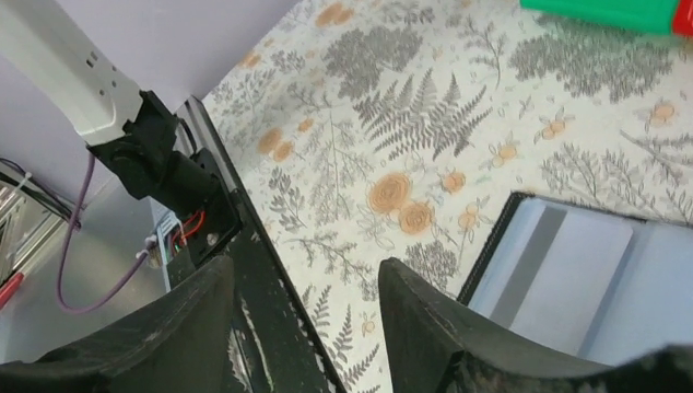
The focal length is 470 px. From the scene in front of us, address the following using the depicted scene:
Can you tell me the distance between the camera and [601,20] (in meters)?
0.344

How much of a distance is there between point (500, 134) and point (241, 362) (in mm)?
278

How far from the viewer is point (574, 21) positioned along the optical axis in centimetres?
39.4

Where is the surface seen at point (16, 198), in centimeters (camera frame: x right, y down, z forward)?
(-82.4, 0.5, 111.0)

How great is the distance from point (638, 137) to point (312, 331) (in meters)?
0.260

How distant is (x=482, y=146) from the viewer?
0.376 metres

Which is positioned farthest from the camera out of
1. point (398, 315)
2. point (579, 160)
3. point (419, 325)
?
point (579, 160)

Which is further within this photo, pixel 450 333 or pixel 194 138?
pixel 194 138

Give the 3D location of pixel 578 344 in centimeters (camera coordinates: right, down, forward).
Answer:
(11.9, 7.6, 25.1)

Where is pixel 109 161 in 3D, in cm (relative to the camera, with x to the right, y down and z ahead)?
(-23.9, -3.5, 45.8)

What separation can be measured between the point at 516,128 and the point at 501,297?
0.141 metres

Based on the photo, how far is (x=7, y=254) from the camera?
958 mm

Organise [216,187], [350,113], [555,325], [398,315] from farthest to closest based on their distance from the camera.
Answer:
[216,187] → [350,113] → [555,325] → [398,315]

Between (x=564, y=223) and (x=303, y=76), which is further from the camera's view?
(x=303, y=76)

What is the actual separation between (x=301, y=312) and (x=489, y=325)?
31.0cm

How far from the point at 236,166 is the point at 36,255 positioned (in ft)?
1.766

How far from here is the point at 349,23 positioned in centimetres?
61.2

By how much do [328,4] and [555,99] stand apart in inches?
16.64

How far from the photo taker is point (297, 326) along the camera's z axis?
1.240 feet

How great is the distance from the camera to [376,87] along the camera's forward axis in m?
0.501

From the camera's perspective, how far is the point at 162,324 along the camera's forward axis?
0.278ft

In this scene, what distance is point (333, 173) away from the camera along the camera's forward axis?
1.517 ft
